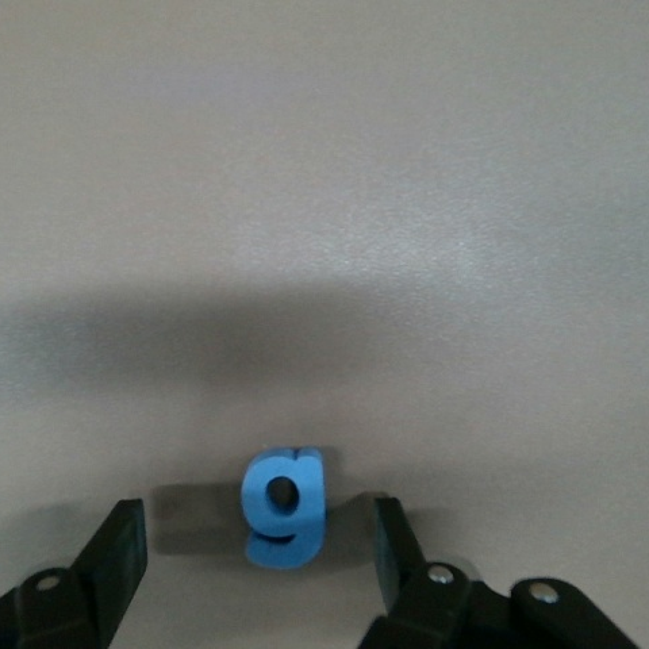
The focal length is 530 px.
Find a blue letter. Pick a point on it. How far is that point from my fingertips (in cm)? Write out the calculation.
Where the fingertips would meet: at (259, 517), depth ≈ 16.4 cm
Blue letter: at (285, 540), depth ≈ 15.2 cm
Ahead = object depth − fingertip depth = 15.2 − 16.4 = -1.2 cm
Right of the fingertips ≈ 0.9 cm
Down from the fingertips ≈ 0.2 cm
Total distance = √(ahead² + right² + down²) = √((-1.2)² + 0.9² + 0.2²) = 1.5 cm
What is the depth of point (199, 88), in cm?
14.9
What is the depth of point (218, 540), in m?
0.155
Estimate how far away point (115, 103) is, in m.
0.150
